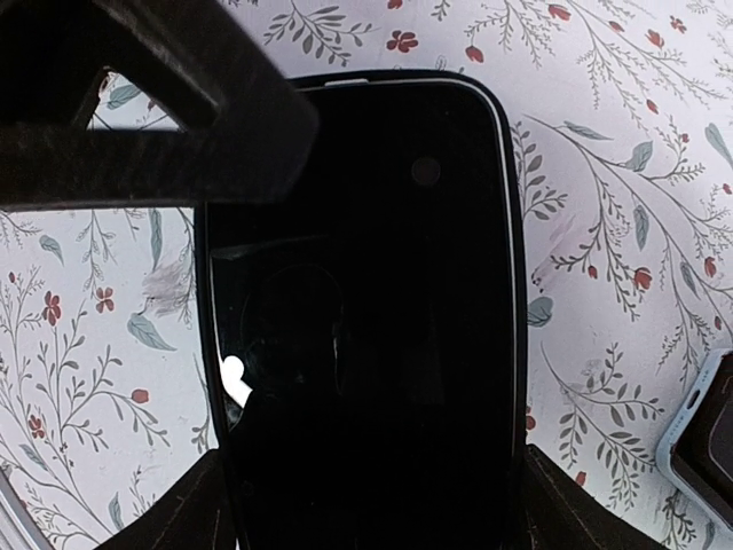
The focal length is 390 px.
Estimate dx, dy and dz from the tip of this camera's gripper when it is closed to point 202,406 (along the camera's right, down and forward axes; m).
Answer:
(-0.079, 0.010, 0.070)

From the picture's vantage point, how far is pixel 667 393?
0.495ft

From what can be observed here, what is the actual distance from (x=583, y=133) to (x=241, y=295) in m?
0.18

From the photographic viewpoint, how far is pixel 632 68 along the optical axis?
176mm

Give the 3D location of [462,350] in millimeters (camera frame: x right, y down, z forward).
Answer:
(21, 17, 83)

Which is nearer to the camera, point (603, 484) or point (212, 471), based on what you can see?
point (212, 471)

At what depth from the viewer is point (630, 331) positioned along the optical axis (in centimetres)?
15.7

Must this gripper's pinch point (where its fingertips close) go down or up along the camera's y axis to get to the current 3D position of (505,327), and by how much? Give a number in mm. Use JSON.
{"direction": "up", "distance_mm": 40}

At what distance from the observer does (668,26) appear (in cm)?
17.9

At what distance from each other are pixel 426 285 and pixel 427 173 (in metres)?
0.03

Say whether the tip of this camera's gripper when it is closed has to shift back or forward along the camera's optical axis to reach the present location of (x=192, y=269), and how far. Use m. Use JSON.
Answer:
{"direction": "forward", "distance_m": 0.080}

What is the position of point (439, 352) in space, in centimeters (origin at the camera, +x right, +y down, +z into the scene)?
(1.5, 1.7, 8.3)

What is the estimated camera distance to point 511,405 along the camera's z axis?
8.3 centimetres

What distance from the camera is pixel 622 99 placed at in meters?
0.17

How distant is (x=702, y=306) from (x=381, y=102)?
197 millimetres

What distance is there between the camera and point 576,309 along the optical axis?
0.526 feet

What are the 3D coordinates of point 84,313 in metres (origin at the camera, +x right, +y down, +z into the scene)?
(-0.155, 0.022, 0.173)

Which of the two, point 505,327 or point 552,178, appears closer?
point 505,327

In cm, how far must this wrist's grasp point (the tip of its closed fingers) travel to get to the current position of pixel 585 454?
12.0

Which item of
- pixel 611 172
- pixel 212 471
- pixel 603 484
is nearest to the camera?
pixel 212 471

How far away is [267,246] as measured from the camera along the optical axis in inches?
3.35

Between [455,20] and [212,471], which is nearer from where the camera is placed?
[212,471]

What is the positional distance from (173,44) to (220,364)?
0.07 metres

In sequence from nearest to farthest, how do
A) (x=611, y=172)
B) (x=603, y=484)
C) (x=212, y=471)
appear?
(x=212, y=471)
(x=603, y=484)
(x=611, y=172)

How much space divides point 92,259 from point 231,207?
15.1 centimetres

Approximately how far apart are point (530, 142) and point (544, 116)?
0.063ft

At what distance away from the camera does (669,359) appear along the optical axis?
0.503 feet
